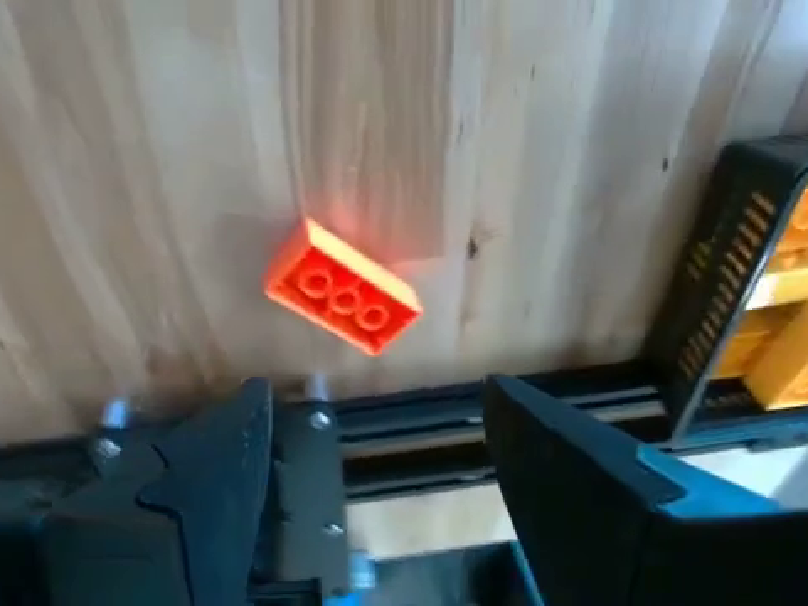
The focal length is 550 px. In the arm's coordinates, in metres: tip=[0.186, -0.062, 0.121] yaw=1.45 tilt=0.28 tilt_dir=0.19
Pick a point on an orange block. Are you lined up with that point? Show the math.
Orange block: at (342, 292)
Going straight down, the gripper lands at: (327, 154)
Gap right in the image ≈ 0.005 m
Gap up in the image ≈ -0.055 m
Image right, in the arm's axes = (cos(yaw), sin(yaw)) = (cos(1.45), sin(1.45)) = (0.121, 0.993)
Image up, in the arm's axes = (-sin(yaw), cos(yaw)) = (-0.993, 0.121)
Move = gap right × image right + gap up × image up = 0.005 × (0.121, 0.993) + (-0.055) × (-0.993, 0.121) = (0.055, -0.002) m
New position = tip + move = (0.186, -0.062) + (0.055, -0.002) = (0.241, -0.064) m
Length of the move = √(0.055² + (-0.002)²) = 0.055 m
Lined up (within 0.02 m)? 0.055 ≥ 0.02, so no
